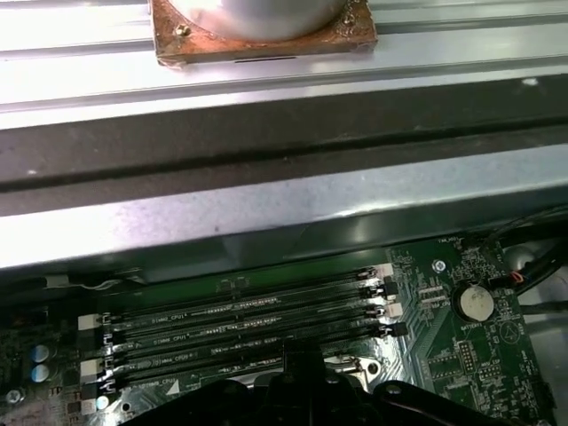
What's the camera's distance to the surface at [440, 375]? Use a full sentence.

The z-distance from the camera to the surface at [440, 375] is 7.5 in.

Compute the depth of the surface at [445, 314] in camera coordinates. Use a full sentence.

In camera coordinates, the surface at [445, 314] has a depth of 7.8 in.

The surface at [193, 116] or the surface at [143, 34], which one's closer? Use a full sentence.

Measured from the camera, the closer of the surface at [143, 34] and the surface at [193, 116] is the surface at [193, 116].

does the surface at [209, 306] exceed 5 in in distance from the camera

Yes

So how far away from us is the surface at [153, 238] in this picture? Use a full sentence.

In this image, the depth of the surface at [153, 238] is roughly 1.8 in.

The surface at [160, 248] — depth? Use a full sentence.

The surface at [160, 248] sits 1.9 in from the camera.

